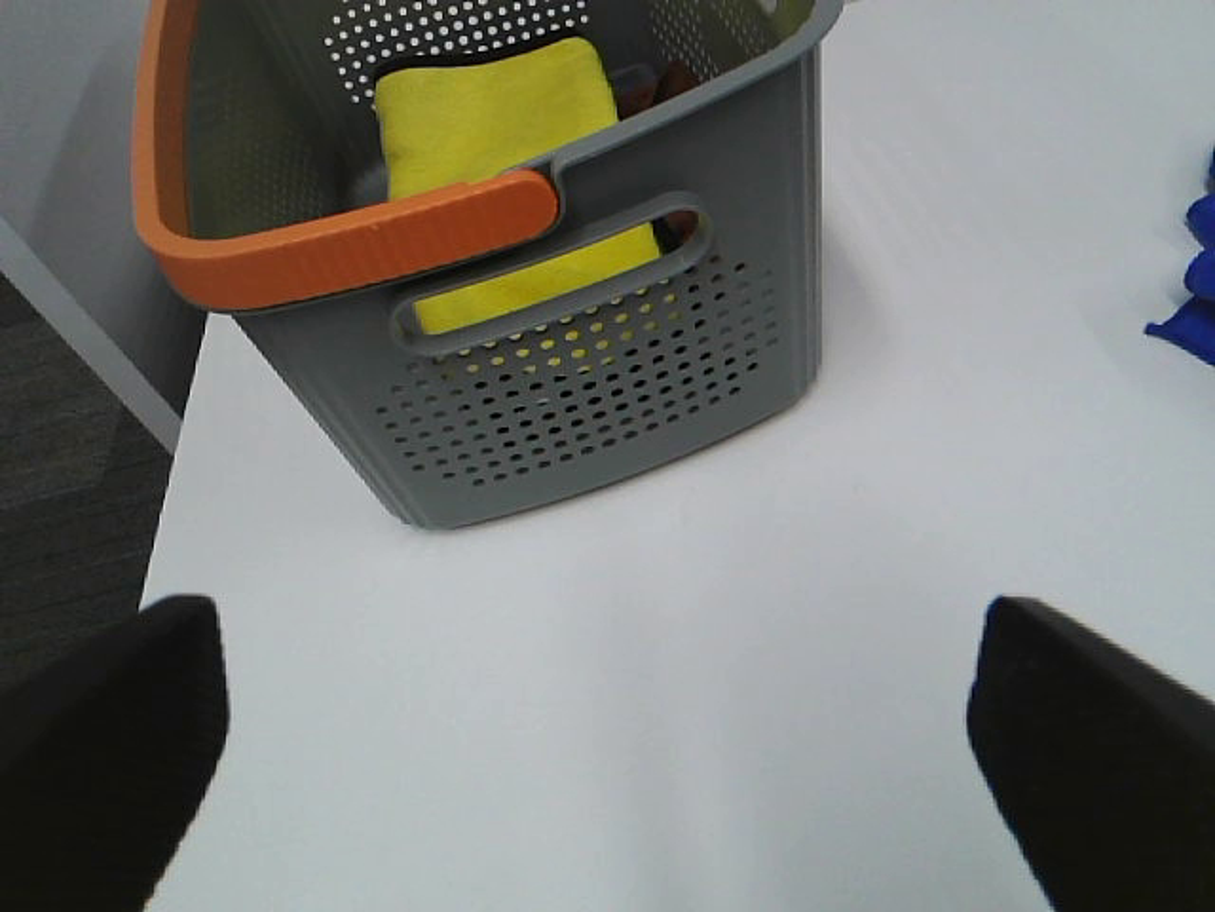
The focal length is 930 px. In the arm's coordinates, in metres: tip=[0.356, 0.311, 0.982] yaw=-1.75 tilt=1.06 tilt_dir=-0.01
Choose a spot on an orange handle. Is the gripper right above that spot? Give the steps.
Orange handle: pixel (344, 236)
Where the gripper would land: below the image
Offset right in the image ≈ -0.096 m
Offset up in the image ≈ 0.170 m
Image right, in the arm's axes = (cos(yaw), sin(yaw)) = (cos(-1.75), sin(-1.75)) = (-0.178, -0.984)
Image up, in the arm's axes = (-sin(yaw), cos(yaw)) = (0.984, -0.178)
Move = offset right × image right + offset up × image up = -0.096 × (-0.178, -0.984) + 0.170 × (0.984, -0.178) = (0.184, 0.064) m
New position = tip + move = (0.356, 0.311) + (0.184, 0.064) = (0.540, 0.375) m
Length of the move = √(0.184² + 0.064²) = 0.195 m
Lined up (within 0.02 m)? 0.195 ≥ 0.02, so no
